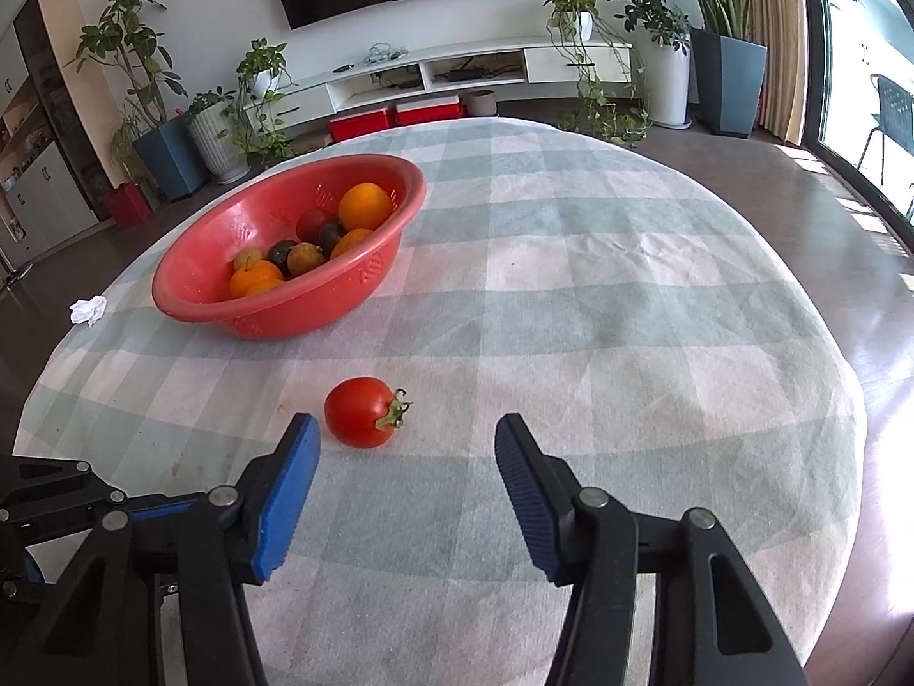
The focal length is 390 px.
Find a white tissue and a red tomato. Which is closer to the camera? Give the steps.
White tissue: pixel (82, 312), depth ~ 32.2 cm
Red tomato: pixel (365, 410), depth ~ 15.9 cm
Compare the depths: 15.9 < 32.2
Answer: red tomato
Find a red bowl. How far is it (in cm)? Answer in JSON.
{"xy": [259, 217], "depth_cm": 31.4}
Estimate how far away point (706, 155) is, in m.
1.229
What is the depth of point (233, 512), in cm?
7.1
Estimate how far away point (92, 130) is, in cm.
195.7
